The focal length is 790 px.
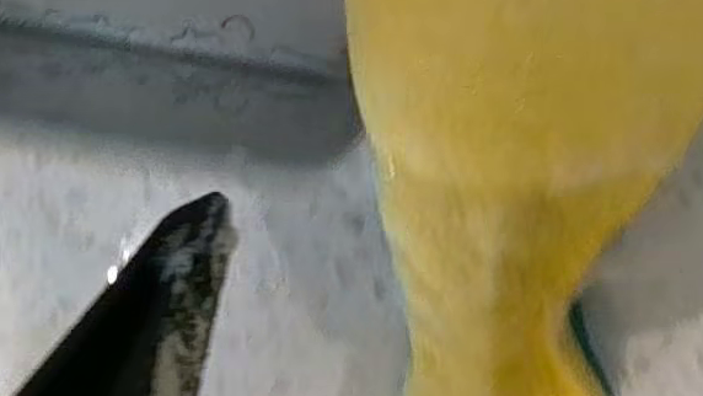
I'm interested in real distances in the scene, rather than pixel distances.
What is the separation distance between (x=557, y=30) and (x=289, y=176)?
0.184 ft

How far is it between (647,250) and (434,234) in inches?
1.80

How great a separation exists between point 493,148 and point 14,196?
9.0cm

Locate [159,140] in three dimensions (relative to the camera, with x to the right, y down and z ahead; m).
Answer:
(-0.036, -0.010, 0.153)

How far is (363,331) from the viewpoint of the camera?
15.1 centimetres

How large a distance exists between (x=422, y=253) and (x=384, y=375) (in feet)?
0.108

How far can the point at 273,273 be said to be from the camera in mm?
151

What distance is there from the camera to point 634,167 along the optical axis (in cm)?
12.5

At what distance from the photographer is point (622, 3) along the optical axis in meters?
0.120

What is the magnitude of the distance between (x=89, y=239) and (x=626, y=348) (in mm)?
105

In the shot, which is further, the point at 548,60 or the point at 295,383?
the point at 295,383

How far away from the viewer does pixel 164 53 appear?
0.359 m

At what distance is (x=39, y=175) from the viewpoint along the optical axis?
0.152 metres

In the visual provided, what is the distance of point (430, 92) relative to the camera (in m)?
0.124

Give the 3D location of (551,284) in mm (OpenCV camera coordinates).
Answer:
(33, 14, 128)

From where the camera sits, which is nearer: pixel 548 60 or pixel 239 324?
pixel 548 60

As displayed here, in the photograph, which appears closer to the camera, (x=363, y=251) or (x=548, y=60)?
(x=548, y=60)

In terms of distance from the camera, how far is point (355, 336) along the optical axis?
15.1 cm

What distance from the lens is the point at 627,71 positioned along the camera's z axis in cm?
12.1

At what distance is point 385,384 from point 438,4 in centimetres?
7.3

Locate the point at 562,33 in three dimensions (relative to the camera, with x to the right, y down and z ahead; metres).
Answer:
(0.032, -0.025, 0.119)
